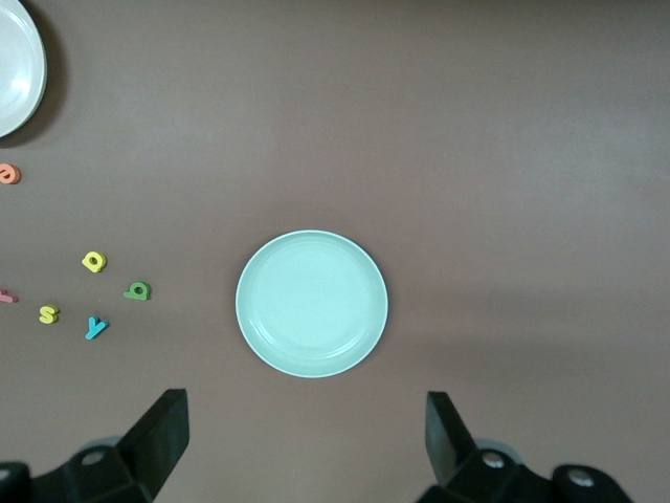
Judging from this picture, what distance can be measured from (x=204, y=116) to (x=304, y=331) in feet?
1.024

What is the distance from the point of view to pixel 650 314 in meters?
0.549

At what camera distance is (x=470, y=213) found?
534 millimetres

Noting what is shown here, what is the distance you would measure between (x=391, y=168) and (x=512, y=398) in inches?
14.39

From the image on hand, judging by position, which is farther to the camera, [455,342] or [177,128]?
[455,342]

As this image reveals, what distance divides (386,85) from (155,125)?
11.93 inches

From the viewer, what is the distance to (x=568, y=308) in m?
0.550

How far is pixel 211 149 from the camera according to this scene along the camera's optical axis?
20.74 inches

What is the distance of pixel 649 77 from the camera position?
0.506 m

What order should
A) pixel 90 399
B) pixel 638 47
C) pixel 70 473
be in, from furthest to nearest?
1. pixel 90 399
2. pixel 638 47
3. pixel 70 473

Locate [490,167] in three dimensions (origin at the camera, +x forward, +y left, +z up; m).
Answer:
(0.524, -0.198, 0.112)

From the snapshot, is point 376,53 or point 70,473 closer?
point 70,473

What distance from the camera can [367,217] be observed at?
53.6 cm

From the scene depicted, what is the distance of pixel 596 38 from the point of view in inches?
19.69

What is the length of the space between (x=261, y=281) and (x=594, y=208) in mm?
451

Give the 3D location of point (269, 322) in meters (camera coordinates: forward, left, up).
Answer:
(0.554, 0.093, -0.094)

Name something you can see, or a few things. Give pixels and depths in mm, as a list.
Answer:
- white plate (22,72): 505 mm

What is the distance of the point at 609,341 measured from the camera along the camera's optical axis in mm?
556
